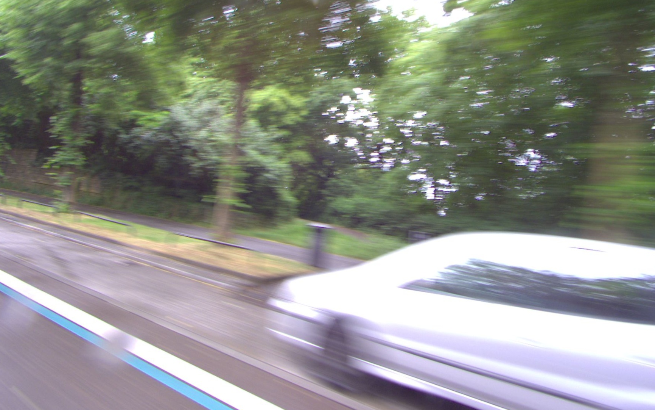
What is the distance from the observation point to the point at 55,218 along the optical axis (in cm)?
1253

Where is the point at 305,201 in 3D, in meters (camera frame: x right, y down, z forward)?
(-1.98, -0.28, 33.32)

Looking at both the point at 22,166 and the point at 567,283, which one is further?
the point at 22,166

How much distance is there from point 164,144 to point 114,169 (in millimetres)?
7507

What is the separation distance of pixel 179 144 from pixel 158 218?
370cm

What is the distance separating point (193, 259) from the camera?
842 centimetres

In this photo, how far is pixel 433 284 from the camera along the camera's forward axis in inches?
125

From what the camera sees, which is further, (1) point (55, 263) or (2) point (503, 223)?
(2) point (503, 223)

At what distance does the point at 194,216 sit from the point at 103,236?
23.1 ft

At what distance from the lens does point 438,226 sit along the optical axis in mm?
15181

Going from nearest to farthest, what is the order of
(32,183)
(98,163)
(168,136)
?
(168,136) < (98,163) < (32,183)

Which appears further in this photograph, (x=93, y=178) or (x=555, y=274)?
(x=93, y=178)

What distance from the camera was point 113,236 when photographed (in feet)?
34.1

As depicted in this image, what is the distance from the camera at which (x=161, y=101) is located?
13120 millimetres

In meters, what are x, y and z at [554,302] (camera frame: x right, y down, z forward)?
(1.69, 0.70, 2.72)

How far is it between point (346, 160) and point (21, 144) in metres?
26.6

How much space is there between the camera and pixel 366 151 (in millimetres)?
26764

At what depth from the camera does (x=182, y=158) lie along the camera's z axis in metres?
18.3

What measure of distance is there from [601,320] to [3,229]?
45.7 feet

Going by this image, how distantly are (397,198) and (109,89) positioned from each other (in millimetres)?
13960

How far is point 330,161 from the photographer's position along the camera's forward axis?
1043 inches

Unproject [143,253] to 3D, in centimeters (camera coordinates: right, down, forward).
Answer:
(-435, 112, 895)

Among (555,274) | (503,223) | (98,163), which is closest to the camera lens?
(555,274)
